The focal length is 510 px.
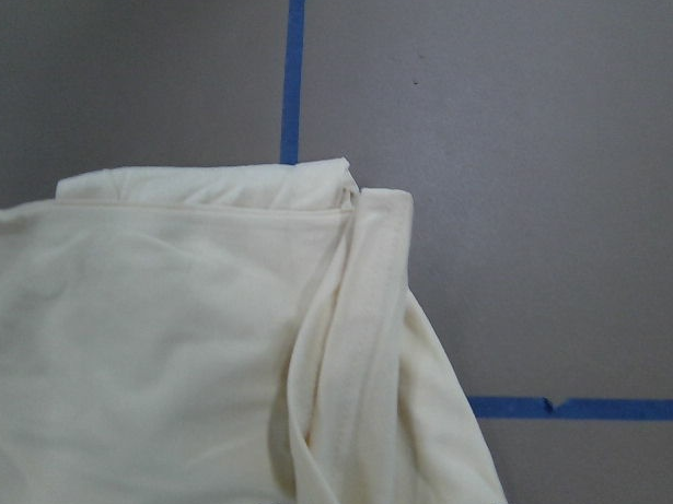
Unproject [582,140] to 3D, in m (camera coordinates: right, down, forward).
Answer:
(0.145, -0.066, 0.297)

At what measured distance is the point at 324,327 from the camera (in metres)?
0.228

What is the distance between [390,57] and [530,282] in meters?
0.159

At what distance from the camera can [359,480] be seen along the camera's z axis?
20.9 cm

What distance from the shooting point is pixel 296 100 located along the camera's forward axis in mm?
294

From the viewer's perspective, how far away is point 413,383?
0.228 metres

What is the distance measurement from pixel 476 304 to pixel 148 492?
17.1 cm

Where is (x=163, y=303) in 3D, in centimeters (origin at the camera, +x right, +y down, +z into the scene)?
(-7.7, 2.3, 22.6)

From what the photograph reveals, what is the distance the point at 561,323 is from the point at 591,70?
0.169m

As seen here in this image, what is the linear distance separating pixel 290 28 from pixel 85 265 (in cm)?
18.6

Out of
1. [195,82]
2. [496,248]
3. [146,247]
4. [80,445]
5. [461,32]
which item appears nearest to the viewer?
[80,445]

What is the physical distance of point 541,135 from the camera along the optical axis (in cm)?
29.6

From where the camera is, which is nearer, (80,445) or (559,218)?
(80,445)

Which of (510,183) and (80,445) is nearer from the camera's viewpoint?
(80,445)

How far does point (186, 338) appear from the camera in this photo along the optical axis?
222mm

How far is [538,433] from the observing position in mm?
236

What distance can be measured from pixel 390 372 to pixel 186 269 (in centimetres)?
10.3

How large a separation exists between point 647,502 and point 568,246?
0.127m

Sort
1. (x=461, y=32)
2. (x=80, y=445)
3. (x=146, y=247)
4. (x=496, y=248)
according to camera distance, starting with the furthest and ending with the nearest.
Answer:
(x=461, y=32) → (x=496, y=248) → (x=146, y=247) → (x=80, y=445)

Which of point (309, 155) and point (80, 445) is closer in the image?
point (80, 445)

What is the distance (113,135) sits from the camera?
0.910 ft

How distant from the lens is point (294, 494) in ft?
0.690

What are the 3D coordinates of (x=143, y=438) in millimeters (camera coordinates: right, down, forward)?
(-78, 76, 207)
